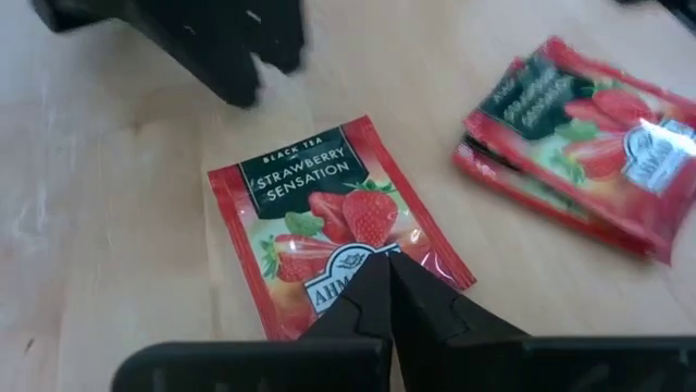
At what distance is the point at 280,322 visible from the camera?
10.9cm

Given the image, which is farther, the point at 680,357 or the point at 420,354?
the point at 420,354

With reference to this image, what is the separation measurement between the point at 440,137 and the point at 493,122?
0.79 inches

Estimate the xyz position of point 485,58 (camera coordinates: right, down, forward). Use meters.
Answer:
(0.060, -0.063, 0.157)

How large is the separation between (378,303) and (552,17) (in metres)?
0.165

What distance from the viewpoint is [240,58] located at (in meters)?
0.134

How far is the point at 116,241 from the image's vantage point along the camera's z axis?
0.420ft

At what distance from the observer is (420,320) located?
0.070 meters

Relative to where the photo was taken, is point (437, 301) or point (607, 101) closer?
point (437, 301)

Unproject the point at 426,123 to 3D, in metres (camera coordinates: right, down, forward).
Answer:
(0.031, -0.031, 0.143)

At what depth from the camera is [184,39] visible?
0.118 meters

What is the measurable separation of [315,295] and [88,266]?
0.272 ft

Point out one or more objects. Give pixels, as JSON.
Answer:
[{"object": "table", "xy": [131, 218]}, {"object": "strawberry tea sachet", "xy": [332, 223]}]

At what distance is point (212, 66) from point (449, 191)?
9.7cm

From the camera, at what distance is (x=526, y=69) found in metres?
0.143

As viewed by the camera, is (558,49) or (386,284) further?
(558,49)

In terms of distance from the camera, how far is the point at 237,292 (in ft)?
0.387

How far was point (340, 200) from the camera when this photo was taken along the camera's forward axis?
0.126 meters
